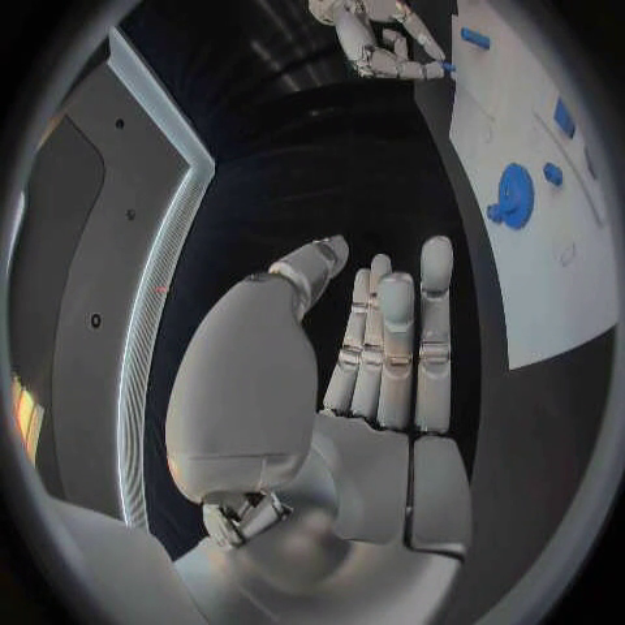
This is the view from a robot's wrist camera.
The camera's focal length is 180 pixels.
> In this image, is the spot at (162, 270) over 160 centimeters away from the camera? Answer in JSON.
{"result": false}
